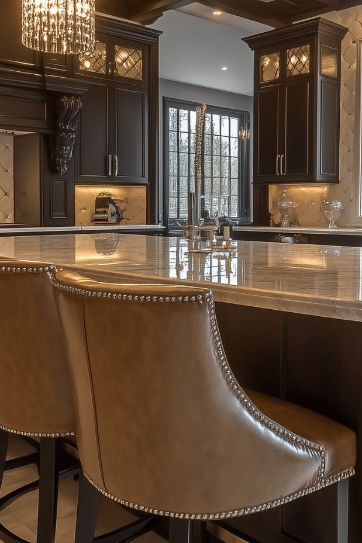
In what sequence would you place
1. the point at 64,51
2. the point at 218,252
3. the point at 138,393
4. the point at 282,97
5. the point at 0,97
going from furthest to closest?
1. the point at 282,97
2. the point at 0,97
3. the point at 64,51
4. the point at 218,252
5. the point at 138,393

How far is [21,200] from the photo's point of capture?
5.78 meters

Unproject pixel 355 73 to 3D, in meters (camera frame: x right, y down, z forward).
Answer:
(1.67, -1.89, 5.96)

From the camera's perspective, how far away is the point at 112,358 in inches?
46.0

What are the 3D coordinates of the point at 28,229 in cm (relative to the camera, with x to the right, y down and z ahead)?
(-123, -34, 530)

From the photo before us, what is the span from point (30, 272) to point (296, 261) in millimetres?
887

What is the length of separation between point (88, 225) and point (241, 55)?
3.41 metres

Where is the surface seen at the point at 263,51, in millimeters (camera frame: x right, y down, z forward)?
(835, -2224, 6351)

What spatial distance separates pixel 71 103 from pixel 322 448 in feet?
15.4

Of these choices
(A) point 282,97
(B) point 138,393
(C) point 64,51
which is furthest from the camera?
(A) point 282,97

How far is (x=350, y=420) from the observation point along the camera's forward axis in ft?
4.62

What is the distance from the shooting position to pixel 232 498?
1166 millimetres

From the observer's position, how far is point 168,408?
113 cm

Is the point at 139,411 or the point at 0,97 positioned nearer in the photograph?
the point at 139,411

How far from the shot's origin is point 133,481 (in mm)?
1205

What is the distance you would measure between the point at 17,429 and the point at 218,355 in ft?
2.44

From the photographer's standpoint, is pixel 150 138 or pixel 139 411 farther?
pixel 150 138

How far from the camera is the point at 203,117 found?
2246mm

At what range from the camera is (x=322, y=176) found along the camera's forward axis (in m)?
5.96

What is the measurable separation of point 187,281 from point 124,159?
4.86 meters

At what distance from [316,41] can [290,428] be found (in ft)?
17.1

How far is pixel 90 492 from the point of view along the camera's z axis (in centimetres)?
146
